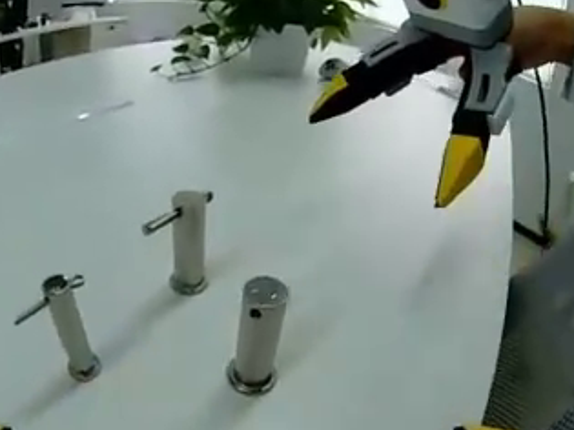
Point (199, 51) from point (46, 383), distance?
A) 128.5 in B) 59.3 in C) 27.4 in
C)
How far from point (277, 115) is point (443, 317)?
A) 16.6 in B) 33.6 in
A)
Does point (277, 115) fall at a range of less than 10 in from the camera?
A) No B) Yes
A)
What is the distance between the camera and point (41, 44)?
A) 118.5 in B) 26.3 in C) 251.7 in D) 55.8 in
A)
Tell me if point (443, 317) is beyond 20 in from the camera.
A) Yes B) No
B)
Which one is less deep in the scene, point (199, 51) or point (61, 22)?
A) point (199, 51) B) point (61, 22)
A)
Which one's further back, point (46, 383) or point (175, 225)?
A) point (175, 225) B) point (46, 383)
A)
